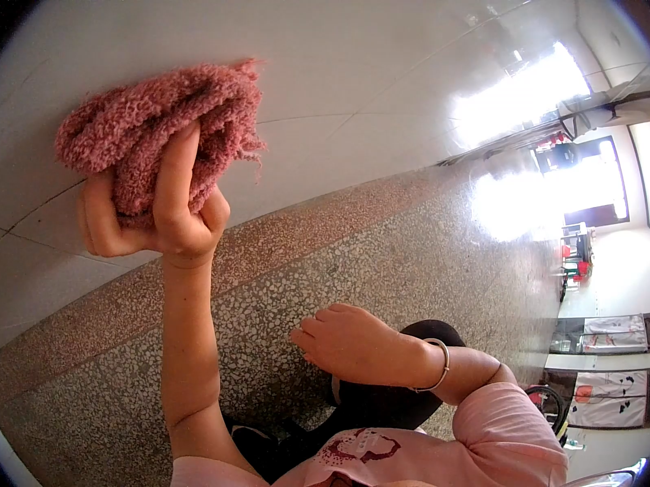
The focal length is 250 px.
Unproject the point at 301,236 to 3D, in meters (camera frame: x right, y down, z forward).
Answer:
(-0.063, -0.019, 0.662)

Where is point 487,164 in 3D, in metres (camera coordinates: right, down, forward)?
(1.253, -0.630, 1.571)

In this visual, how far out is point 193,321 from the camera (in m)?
0.203

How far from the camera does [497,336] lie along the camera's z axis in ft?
4.060

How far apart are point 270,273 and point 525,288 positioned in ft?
7.306

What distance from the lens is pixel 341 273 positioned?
0.715 metres

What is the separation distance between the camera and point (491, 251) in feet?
4.174

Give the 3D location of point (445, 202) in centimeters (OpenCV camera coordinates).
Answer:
(55.9, -19.8, 106.0)

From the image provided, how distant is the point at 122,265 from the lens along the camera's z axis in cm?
41.8

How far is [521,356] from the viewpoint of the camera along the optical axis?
157.1 centimetres

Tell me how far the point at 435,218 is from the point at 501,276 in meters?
0.848

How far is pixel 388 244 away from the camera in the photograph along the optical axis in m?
0.828

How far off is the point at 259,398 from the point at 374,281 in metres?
0.490

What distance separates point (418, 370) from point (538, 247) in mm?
3095

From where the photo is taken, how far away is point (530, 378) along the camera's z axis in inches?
71.93

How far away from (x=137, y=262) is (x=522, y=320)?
8.054 ft

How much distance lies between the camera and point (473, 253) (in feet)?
3.754

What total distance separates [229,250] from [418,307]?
0.687m
